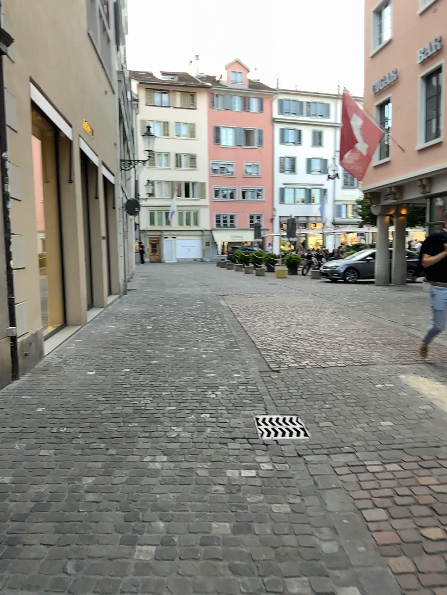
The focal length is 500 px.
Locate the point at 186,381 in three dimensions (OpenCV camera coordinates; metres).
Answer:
(-0.36, 0.90, 4.96)

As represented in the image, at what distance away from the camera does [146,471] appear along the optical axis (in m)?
2.97

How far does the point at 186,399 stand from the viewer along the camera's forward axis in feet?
14.4

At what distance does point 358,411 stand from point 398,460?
94cm

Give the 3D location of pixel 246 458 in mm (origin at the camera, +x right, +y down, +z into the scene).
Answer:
(158, 1088, 3229)

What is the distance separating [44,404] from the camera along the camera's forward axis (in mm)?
4211

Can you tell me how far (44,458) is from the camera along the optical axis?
3145 mm

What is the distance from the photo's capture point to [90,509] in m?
2.53

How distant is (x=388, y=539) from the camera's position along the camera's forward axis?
2295mm

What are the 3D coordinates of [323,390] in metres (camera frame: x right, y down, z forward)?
(0.95, 0.94, 4.67)

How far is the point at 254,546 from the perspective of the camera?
2256 millimetres

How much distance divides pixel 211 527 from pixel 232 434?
4.07 ft

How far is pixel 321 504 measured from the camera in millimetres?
2641

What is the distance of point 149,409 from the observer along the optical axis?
162 inches

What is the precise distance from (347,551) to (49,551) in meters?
1.32
